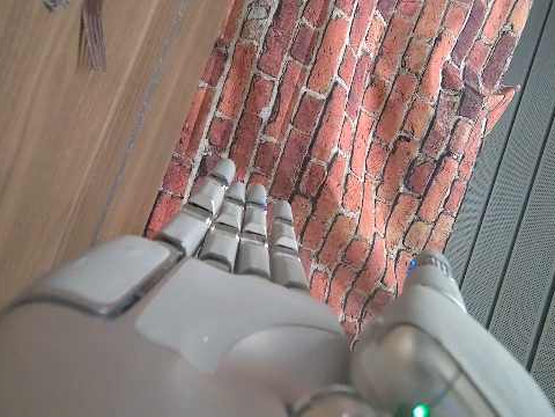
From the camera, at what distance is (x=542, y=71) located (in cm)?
146.2

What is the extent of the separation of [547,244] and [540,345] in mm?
408

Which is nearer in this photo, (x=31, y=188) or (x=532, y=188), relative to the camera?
(x=31, y=188)

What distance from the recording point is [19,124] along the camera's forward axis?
7.83 inches

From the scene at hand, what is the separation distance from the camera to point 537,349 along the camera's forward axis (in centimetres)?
105.2

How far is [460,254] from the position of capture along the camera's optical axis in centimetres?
149.8

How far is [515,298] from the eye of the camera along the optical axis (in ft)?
3.891

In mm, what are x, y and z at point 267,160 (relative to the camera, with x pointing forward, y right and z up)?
(710, -27, 121)

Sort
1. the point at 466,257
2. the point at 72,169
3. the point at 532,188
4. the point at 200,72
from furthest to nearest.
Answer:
the point at 466,257, the point at 532,188, the point at 200,72, the point at 72,169

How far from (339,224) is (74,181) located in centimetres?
60.6

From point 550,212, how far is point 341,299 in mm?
1150

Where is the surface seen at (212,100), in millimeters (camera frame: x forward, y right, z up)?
(693, -174, 265)

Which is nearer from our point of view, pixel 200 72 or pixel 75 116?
pixel 75 116

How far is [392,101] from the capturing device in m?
0.766

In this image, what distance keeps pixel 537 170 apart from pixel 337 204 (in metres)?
1.301

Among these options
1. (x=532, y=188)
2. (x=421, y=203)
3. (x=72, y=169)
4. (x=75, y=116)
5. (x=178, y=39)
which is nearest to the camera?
(x=75, y=116)

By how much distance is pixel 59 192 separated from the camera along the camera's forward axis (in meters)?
0.273

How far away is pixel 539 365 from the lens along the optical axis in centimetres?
102.9

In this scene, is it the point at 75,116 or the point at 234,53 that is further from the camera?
the point at 234,53

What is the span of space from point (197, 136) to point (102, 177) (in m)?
0.375

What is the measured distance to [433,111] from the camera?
29.20 inches

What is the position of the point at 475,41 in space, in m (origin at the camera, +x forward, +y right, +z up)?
(0.802, 0.607, 0.471)

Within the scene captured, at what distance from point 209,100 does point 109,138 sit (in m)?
0.406
